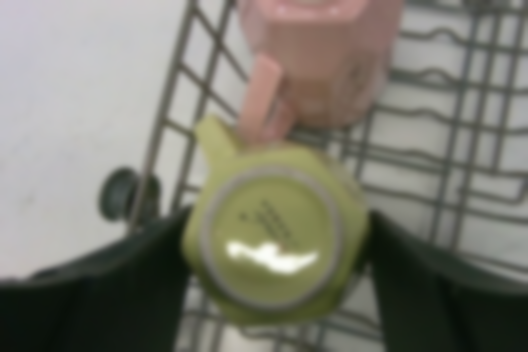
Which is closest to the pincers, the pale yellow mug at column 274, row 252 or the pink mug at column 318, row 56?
the pale yellow mug
